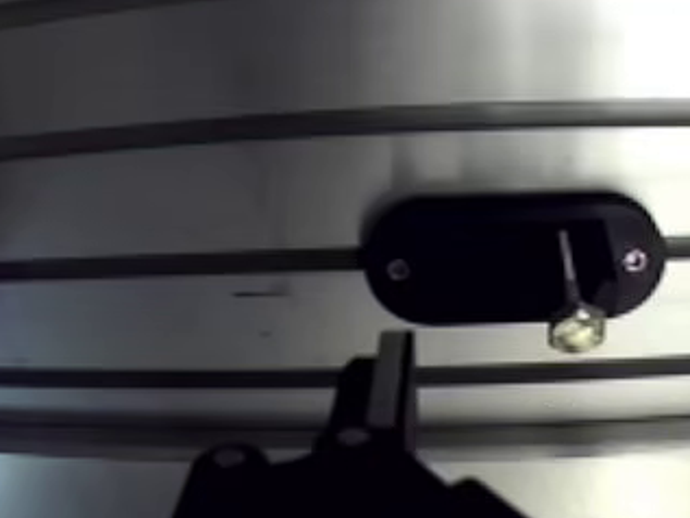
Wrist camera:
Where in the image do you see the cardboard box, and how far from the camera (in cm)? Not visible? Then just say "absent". absent
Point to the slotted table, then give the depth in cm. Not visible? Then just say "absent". x=405, y=57, 27 cm
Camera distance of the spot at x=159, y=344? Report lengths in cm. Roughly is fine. 33
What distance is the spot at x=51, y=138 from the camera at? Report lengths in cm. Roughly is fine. 30
